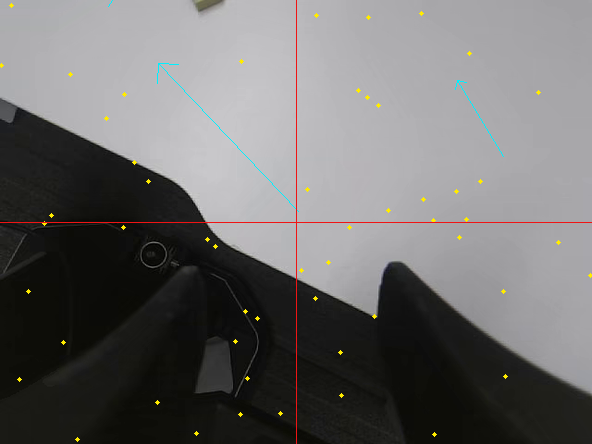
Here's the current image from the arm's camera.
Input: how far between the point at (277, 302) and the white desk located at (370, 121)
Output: 69.2 cm
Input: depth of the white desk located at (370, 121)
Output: 32.2 cm
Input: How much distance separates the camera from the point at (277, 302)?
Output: 95.4 cm
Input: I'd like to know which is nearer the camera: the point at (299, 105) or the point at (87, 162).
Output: the point at (299, 105)
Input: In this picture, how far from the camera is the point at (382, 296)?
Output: 11.6 cm
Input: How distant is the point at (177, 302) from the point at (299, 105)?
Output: 24.7 cm
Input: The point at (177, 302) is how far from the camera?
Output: 9.6 cm
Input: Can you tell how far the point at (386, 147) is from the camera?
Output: 32.0 cm
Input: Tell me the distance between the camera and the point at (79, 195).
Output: 98.0 cm
